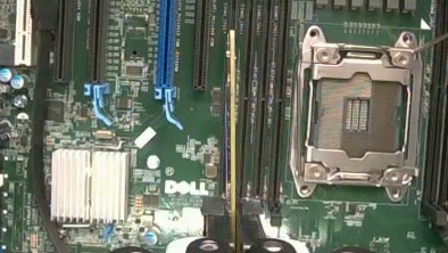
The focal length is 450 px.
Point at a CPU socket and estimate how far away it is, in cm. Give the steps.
Pixel: (357, 95)
Opposite edges: (352, 185), (359, 46)
Apparent size = √((359 - 352)² + (185 - 46)²) = 139 px
Actual size ≈ 8.3 cm
Depth = focal length × actual size / apparent size = 450 × 8.3 / 139 = 26.9 cm
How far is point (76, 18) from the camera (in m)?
0.268
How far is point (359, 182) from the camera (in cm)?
26.7
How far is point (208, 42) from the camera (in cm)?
26.7
